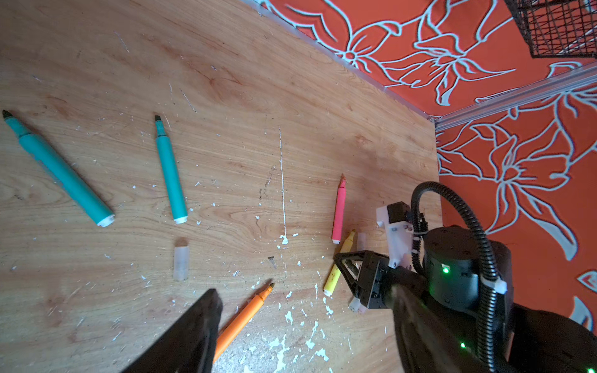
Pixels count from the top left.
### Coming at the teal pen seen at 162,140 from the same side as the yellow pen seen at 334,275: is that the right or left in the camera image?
Right

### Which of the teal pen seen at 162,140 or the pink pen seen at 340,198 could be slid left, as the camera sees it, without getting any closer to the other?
The teal pen

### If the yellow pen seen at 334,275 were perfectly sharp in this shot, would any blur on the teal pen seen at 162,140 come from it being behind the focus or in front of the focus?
In front of the focus

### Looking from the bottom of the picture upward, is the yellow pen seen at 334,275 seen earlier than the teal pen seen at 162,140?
Yes

